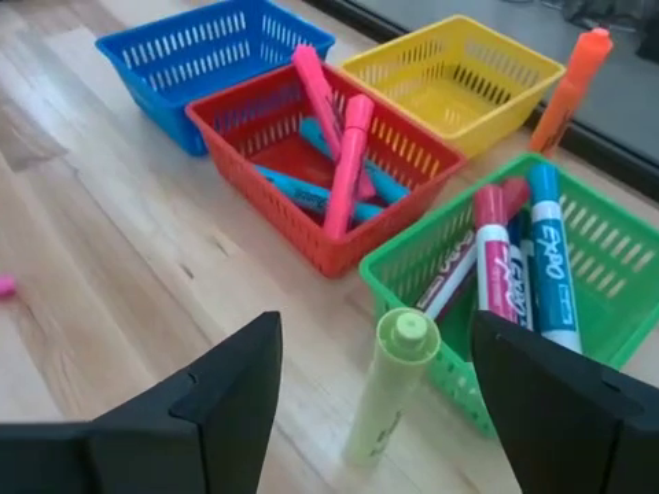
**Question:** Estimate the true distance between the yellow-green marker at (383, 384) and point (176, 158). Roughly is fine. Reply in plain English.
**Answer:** Going straight from the yellow-green marker at (383, 384) to point (176, 158) covers 11 inches.

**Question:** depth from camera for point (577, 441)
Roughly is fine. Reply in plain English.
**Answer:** Point (577, 441) is at a depth of 3 inches.

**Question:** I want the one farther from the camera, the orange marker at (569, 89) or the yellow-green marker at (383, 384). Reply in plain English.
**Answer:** Seen from the camera, of the orange marker at (569, 89) and the yellow-green marker at (383, 384) the further one is the orange marker.

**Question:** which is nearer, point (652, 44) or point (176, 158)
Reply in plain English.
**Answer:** Of point (176, 158) and point (652, 44), the one nearer the lens is point (176, 158).

